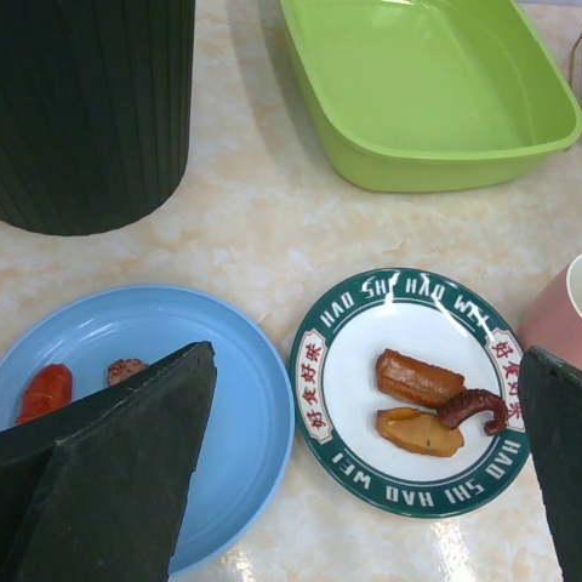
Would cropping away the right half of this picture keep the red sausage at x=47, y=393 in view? yes
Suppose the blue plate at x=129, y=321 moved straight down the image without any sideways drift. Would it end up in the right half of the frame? no
